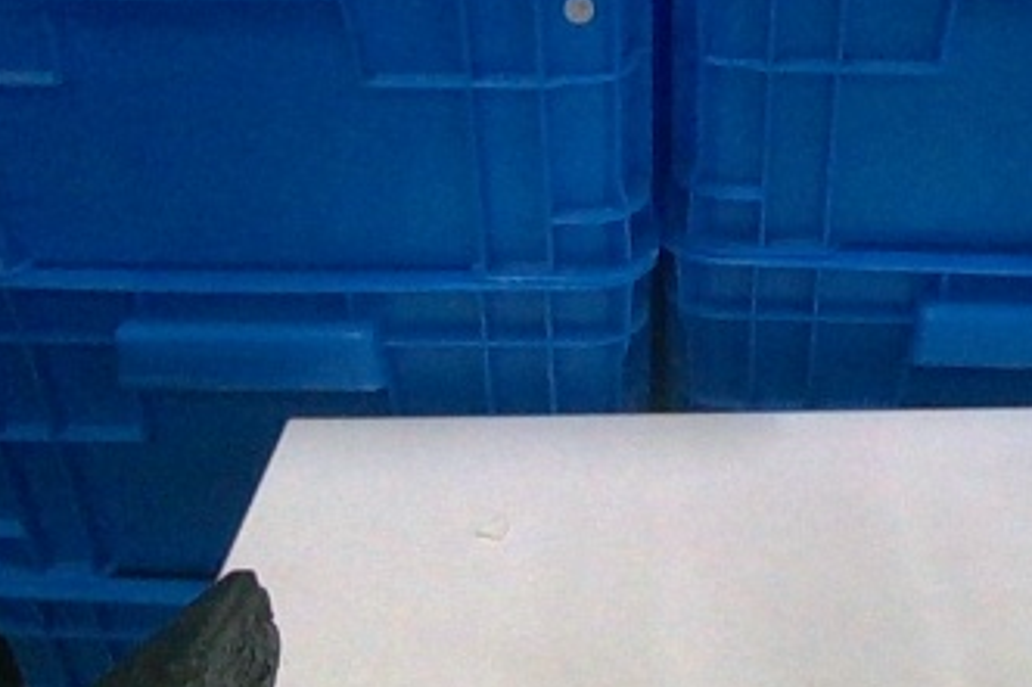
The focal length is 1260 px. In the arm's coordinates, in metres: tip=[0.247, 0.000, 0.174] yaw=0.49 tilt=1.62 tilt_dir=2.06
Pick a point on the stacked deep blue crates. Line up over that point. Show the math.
Stacked deep blue crates: at (632, 57)
Going straight down, the gripper lands: below the picture
Gap right in the picture ~ -0.026 m
Gap up in the picture ~ 0.381 m
Picture right, in the arm's axes = (cos(yaw), sin(yaw)) = (cos(0.49), sin(0.49)) = (0.882, 0.471)
Picture up, in the arm's axes = (-sin(yaw), cos(yaw)) = (-0.471, 0.882)
Move = gap right * picture right + gap up * picture up = -0.026 * (0.882, 0.471) + 0.381 * (-0.471, 0.882) = (-0.202, 0.324) m
Goal = tip + move = (0.247, 0.000) + (-0.202, 0.324) = (0.045, 0.324) m
Length of the move = sqrt((-0.202)**2 + 0.324**2) = 0.382 m
Lined up to begin with (within 0.02 m)? 0.382 >= 0.02, so no
